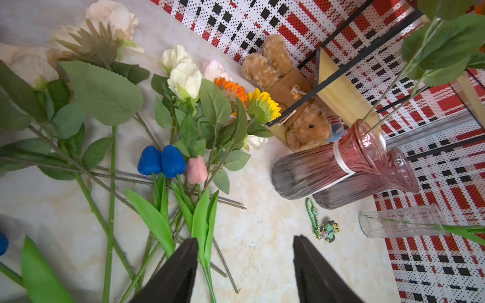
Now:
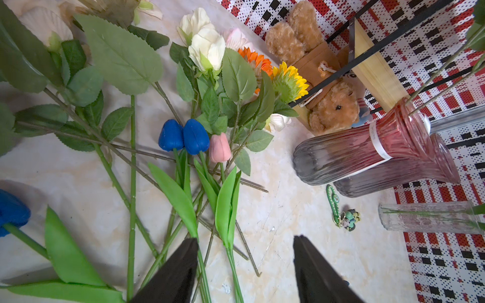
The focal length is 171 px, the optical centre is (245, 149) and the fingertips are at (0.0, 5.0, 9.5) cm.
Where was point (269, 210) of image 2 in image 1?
[248, 227]
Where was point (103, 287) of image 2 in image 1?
out of view
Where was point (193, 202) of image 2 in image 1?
[171, 223]
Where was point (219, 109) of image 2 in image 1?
[198, 133]
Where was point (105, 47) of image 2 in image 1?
[88, 86]
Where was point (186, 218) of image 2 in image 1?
[162, 239]
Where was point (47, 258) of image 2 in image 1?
[23, 286]
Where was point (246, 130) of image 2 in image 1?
[225, 150]
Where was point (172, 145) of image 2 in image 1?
[150, 170]
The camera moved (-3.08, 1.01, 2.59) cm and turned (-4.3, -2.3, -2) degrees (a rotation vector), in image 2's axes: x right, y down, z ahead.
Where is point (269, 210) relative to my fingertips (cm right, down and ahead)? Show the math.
Match in image 1: (248, 227)
Lens distortion: small
Corrected for the turn = (248, 227) rotated by (4.3, 2.3, 2) degrees = (252, 212)
Shift in x = 252 - 269 = -17 px
Pixels from centre = 252 - 245 = 7 px
Depth = (focal length * move right - pixels from centre * move ahead) / shift = (171 * (-3.08) - 7 * 2.59) / (-17) = (-526.68 - 18.13) / (-17) = -544.81 / (-17) = 32.0 cm
Right of the camera: about 4.6 cm
Down from the camera: about 10.8 cm
From the fingertips = (right, down, depth) - fingertips = (4.6, 10.8, 32.0) - (0.0, 5.0, 9.5) = (4.6, 5.8, 22.5) cm
If I closed now, would that point be between the fingertips? no
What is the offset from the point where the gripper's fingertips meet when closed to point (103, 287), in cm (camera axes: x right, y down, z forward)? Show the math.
Match in image 1: out of view, so can't triangulate
Depth: about 16.6 cm
Right of the camera: about -13.9 cm
Down from the camera: about 12.6 cm
From the fingertips = (right, down, depth) - fingertips = (-13.9, 12.6, 16.6) - (0.0, 5.0, 9.5) = (-13.9, 7.6, 7.1) cm
If I closed now, would that point be between the fingertips? no
